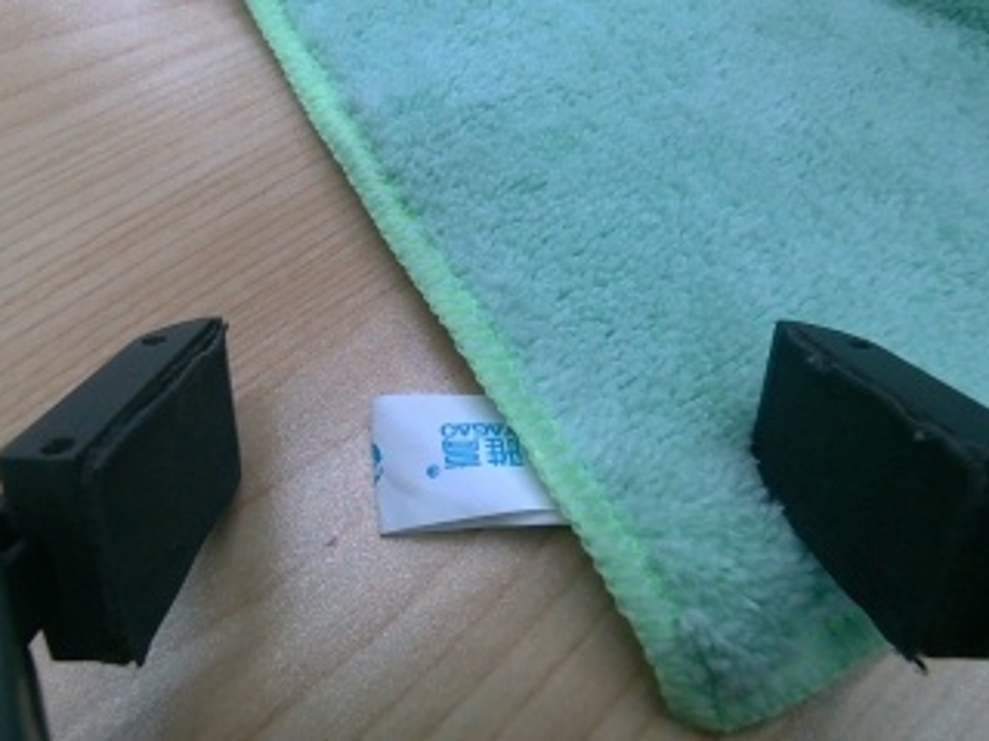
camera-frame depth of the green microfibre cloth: 114 mm.
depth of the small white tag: 98 mm.
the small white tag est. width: 23 mm.
